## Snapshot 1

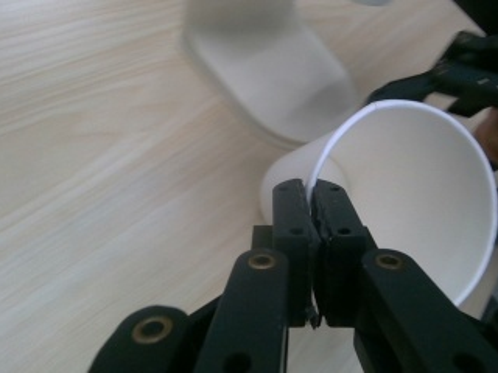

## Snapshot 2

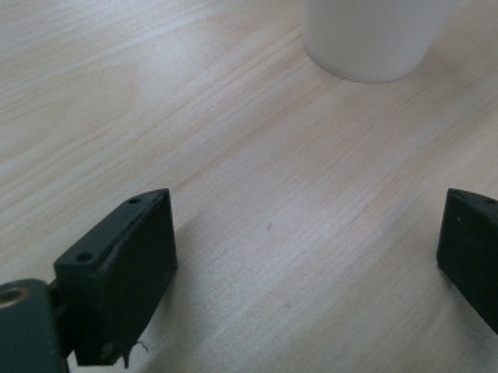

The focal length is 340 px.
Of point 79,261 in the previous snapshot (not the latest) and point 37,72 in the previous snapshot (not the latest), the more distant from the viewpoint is point 37,72 in the previous snapshot (not the latest).
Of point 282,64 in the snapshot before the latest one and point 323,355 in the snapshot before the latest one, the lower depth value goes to point 323,355 in the snapshot before the latest one.
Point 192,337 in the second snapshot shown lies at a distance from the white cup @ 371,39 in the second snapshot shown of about 4.6 inches.
